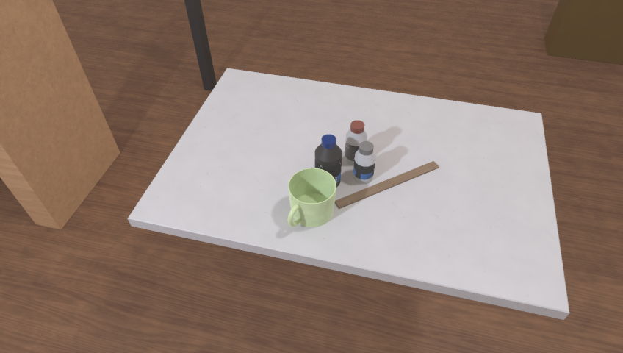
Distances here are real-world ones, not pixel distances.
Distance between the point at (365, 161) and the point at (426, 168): 164 millimeters
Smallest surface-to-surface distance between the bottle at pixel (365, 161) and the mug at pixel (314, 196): 78 millimeters
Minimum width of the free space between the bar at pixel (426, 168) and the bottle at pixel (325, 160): 33 millimeters
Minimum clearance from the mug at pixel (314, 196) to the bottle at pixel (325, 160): 15 millimeters
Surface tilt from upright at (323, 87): 90 deg
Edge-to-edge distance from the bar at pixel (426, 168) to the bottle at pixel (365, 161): 12 millimeters
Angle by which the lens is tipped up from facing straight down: 43 deg
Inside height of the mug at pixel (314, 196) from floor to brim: 73 millimeters
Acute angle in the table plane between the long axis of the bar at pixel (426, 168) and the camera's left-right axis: 27 deg
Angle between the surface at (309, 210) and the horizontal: 88 deg
